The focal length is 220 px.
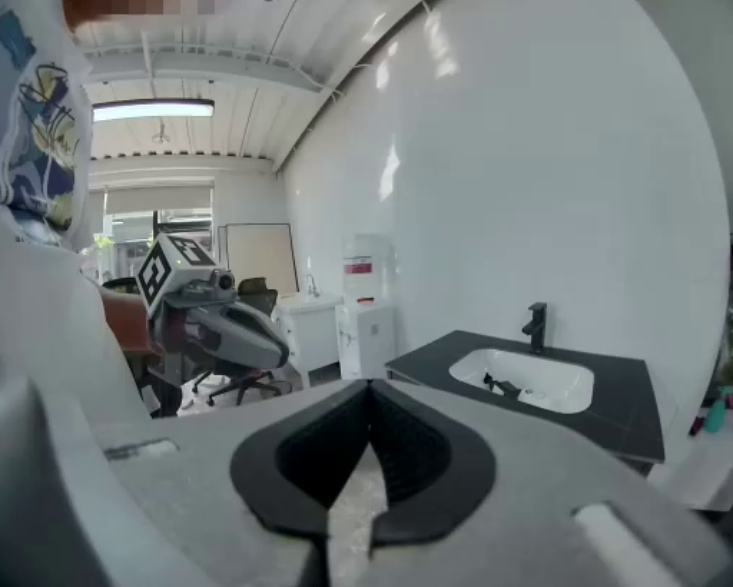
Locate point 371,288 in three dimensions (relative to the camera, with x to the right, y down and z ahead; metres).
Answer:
(0.030, -0.029, 1.294)

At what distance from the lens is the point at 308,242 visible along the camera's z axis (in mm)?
2376

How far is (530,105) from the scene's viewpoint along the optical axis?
51.7 centimetres

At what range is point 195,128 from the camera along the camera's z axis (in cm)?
165.7

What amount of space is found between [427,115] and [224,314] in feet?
4.11

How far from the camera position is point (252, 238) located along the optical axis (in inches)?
106.04

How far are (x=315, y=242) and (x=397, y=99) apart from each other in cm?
153.4

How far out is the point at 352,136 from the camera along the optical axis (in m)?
1.40

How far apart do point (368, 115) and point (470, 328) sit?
4.956 feet

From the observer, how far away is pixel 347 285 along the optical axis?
1311 millimetres

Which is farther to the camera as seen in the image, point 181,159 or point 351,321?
point 181,159

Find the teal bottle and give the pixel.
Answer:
(717,413)

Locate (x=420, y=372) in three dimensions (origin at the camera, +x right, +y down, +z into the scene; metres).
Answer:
(0.174, 0.262, 0.684)

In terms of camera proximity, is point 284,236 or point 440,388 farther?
point 284,236

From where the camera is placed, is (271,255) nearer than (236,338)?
No

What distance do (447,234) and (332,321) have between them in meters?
1.30

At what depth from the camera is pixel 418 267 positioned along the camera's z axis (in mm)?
1153

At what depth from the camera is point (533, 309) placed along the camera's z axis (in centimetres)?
64.7
